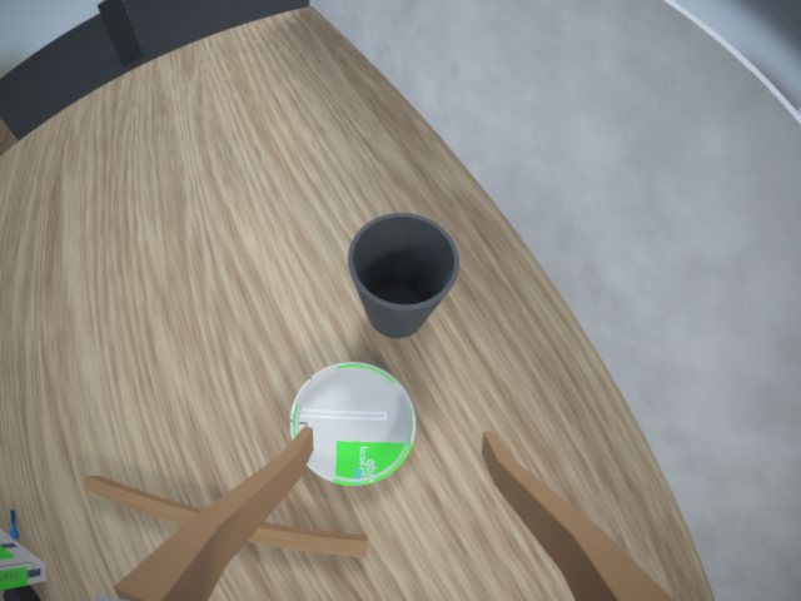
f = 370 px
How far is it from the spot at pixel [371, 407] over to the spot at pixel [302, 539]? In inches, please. 4.1 inches
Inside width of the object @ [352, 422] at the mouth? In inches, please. 3.1 inches
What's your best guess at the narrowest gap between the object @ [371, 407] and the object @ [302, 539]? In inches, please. 1.5 inches
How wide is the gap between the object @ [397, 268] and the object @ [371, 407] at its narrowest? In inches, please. 1.0 inches
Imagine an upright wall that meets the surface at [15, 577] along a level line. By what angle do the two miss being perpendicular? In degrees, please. 90°
